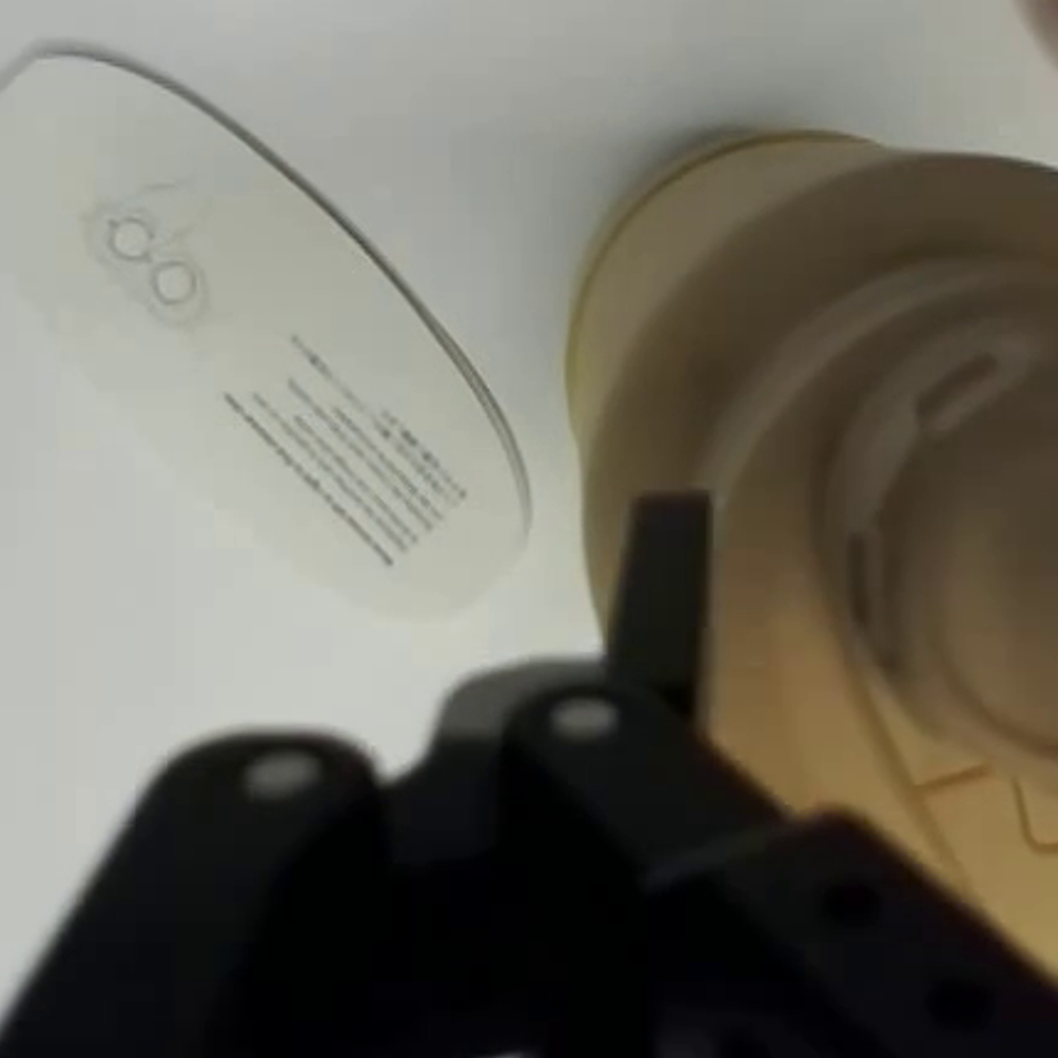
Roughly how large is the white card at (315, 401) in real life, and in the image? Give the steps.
Physical size ≈ 15.0 cm
Edges: (1, 87), (493, 579)
Size in the image = √((493 - 1)² + (579 - 87)²) = 696 px
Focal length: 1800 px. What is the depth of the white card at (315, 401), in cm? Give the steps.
Distance from the camera = focal length × physical size / size in the image = 1800 × 15.0 / 696 = 38.8 cm
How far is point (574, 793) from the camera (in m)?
0.11
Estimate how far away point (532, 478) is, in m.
0.41
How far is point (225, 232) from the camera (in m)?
0.39
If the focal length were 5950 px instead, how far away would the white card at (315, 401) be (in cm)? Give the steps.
Distance from the camera = focal length × physical size / size in the image = 5950 × 15.0 / 696 = 128.2 cm
